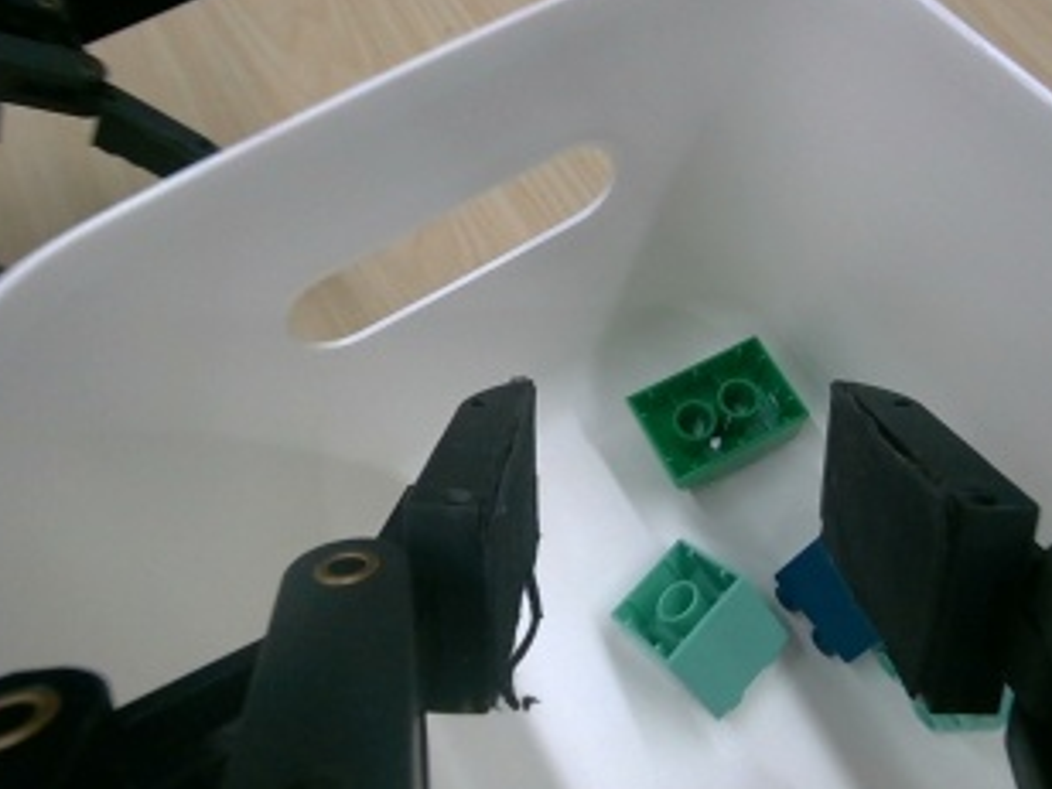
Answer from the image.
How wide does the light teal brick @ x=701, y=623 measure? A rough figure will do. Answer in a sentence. The light teal brick @ x=701, y=623 is approximately 4 centimeters in width.
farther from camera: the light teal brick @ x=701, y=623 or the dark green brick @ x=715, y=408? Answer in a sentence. Of the light teal brick @ x=701, y=623 and the dark green brick @ x=715, y=408, the camera is farther from the dark green brick.
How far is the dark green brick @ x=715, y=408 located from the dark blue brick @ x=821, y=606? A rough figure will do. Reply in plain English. Straight-line distance, the dark green brick @ x=715, y=408 to the dark blue brick @ x=821, y=606: 7 centimeters.
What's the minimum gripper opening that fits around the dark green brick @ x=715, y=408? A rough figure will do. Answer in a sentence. A grasp on the dark green brick @ x=715, y=408 requires a jaw opening of about 5 centimeters.
